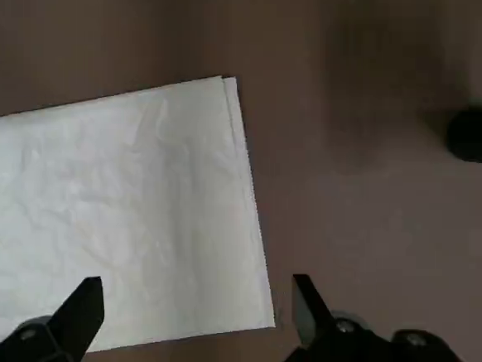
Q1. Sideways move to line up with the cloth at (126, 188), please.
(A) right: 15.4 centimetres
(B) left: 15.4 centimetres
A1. B

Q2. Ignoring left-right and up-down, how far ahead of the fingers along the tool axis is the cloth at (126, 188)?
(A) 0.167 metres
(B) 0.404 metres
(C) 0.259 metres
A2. B

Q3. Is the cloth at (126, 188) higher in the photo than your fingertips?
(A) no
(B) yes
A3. B

